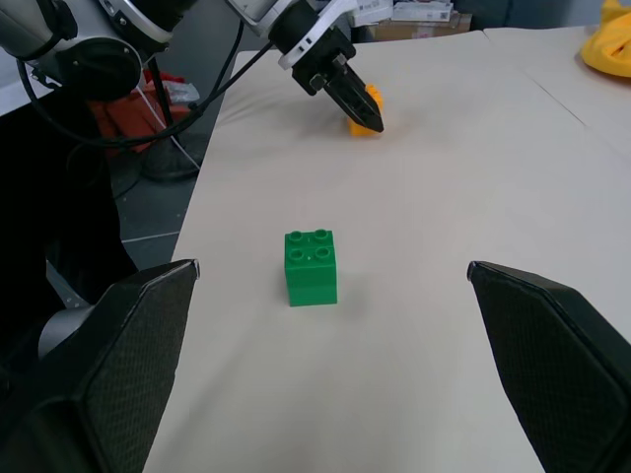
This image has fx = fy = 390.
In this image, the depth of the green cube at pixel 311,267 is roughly 22 centimeters.
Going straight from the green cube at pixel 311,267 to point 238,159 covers 20 centimeters.
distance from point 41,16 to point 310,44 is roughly 20 centimeters
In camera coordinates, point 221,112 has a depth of 46 centimeters.
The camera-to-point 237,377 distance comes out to 21 centimeters.
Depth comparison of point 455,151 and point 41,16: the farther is point 455,151.
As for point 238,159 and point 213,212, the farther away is point 238,159.
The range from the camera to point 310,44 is 34 centimeters.
